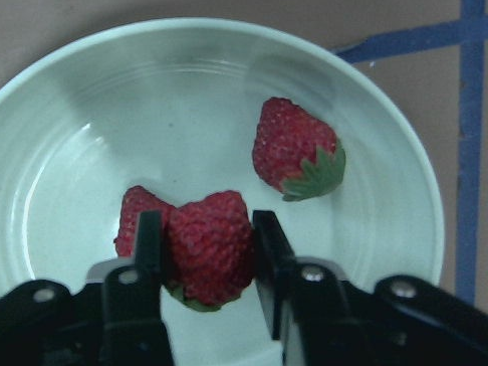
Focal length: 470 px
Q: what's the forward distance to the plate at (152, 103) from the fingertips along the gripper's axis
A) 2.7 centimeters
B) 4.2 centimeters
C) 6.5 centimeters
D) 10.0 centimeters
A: A
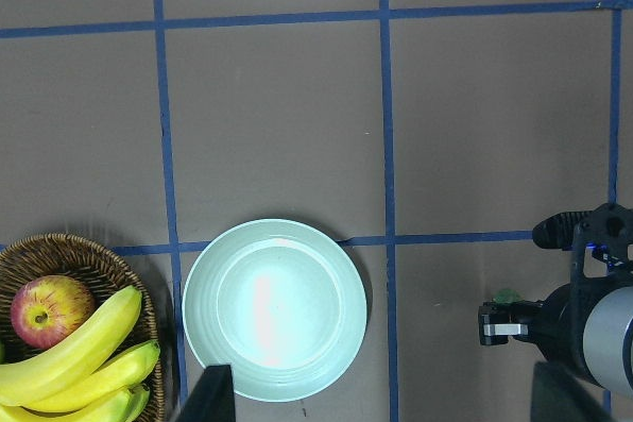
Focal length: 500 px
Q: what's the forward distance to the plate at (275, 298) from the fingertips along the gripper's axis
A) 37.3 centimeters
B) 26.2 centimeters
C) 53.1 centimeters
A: A
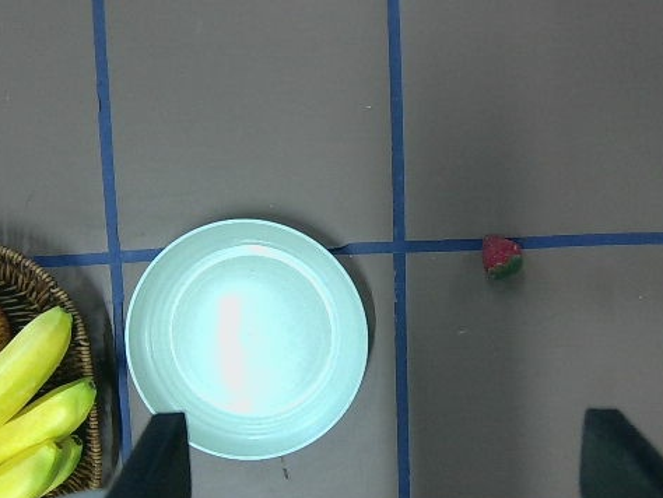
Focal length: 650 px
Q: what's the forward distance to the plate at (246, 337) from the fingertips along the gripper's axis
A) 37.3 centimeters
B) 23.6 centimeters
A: A
